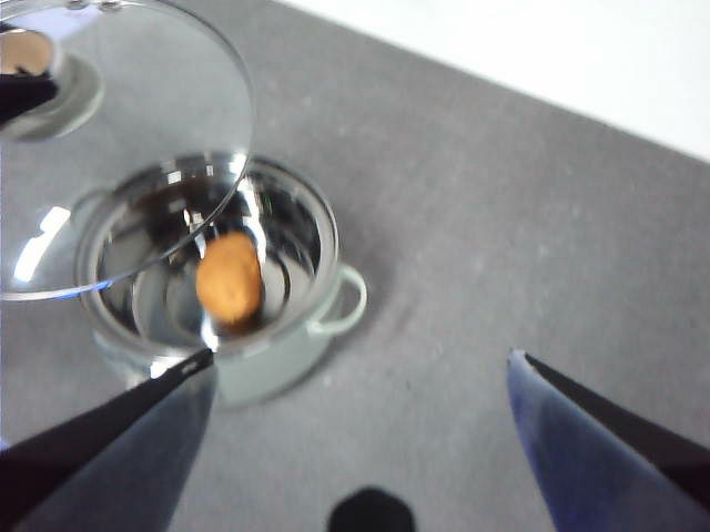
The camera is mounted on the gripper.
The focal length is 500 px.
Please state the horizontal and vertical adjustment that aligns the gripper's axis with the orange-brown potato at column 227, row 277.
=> left by 5.0 in; down by 4.4 in
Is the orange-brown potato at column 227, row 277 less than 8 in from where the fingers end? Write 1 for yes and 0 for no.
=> 0
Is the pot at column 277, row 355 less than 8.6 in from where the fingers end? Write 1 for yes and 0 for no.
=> 0
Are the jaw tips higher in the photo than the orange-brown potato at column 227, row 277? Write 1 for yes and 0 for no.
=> 0
